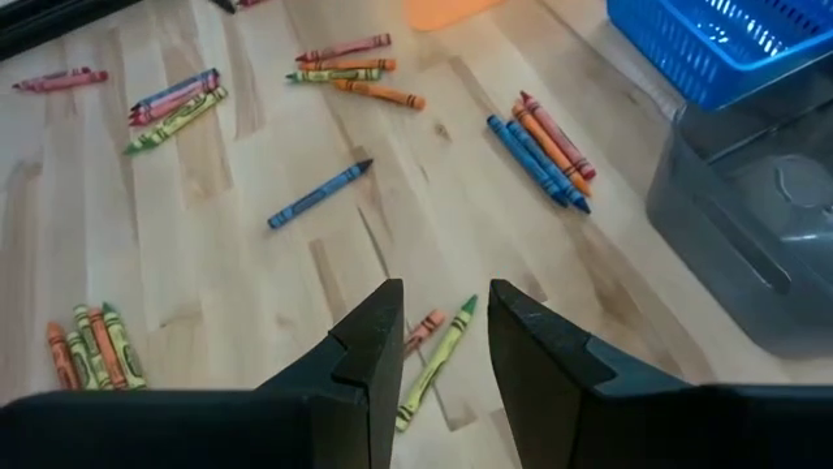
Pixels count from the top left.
Prompt: After swapping the orange wax crayon at (x=522, y=115) with the blue crayon at (x=357, y=170), is the blue crayon at (x=357, y=170) on the right or left side of the orange wax crayon at (x=522, y=115), as seen by the camera?
A. left
B. right
Response: B.

Prompt: If the blue crayon at (x=357, y=170) tows the orange wax crayon at (x=522, y=115) behind it, which way is the pair heading in the image, right or left?
A. right
B. left
Response: B.

